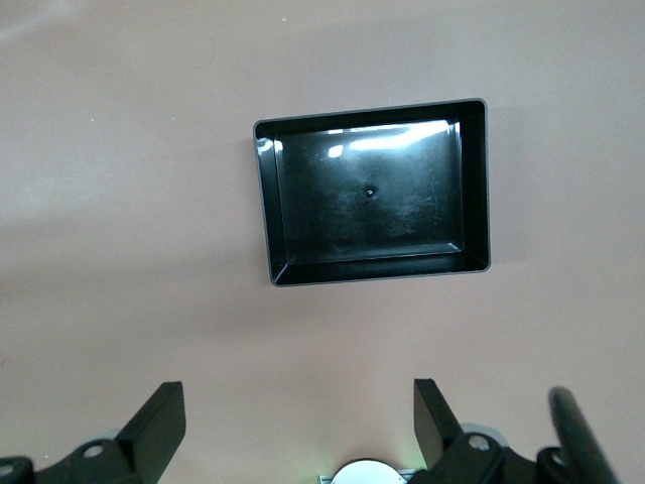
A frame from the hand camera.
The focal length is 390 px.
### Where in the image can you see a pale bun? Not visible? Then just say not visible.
not visible

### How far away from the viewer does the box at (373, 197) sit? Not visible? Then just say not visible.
~64.8 centimetres

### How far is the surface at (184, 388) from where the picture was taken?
~74.1 centimetres

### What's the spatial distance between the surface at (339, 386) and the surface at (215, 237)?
~35.1 centimetres

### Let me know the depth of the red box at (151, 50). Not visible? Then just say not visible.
not visible

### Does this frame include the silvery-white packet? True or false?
false

